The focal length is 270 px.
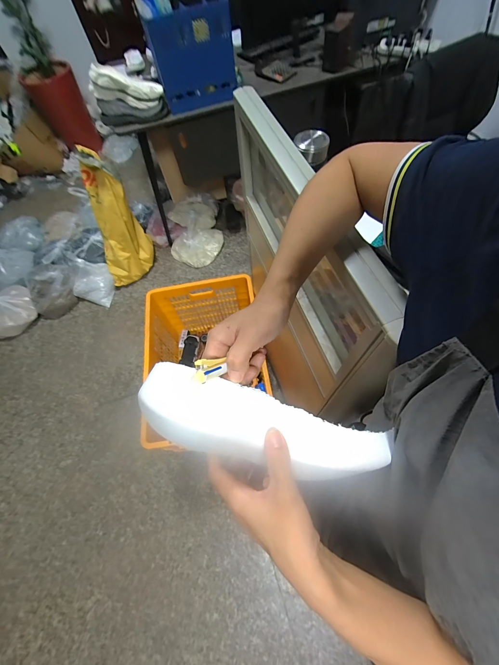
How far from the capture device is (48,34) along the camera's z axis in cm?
158.3

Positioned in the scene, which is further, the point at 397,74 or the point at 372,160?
the point at 397,74

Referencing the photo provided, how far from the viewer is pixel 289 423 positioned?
26.2 centimetres

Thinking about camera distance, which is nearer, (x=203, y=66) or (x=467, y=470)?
(x=467, y=470)

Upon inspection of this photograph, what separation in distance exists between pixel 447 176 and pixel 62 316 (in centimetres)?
180.5

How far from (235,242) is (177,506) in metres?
1.421

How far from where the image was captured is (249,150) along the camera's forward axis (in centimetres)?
60.4

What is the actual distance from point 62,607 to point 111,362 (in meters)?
0.938

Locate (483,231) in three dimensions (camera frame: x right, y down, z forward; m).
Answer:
(0.167, -0.072, 0.194)

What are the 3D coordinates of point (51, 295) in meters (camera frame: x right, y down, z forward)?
(-1.075, -0.200, 1.487)

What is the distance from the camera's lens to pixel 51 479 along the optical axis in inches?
46.41

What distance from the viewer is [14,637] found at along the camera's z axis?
94.7 centimetres

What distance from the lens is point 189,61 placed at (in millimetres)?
1033

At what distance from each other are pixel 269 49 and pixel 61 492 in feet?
6.882

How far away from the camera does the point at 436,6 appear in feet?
3.993

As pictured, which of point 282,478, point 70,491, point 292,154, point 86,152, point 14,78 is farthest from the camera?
point 14,78

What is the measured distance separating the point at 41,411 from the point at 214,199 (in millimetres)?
1507

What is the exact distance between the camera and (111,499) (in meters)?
1.148

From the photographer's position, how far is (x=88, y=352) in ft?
4.671

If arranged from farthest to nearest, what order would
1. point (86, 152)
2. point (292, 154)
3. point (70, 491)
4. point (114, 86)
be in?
point (86, 152), point (70, 491), point (114, 86), point (292, 154)

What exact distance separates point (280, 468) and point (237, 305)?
44.67 inches

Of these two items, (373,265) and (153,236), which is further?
(153,236)

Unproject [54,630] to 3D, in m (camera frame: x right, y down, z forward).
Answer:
(-0.676, 1.035, 0.949)
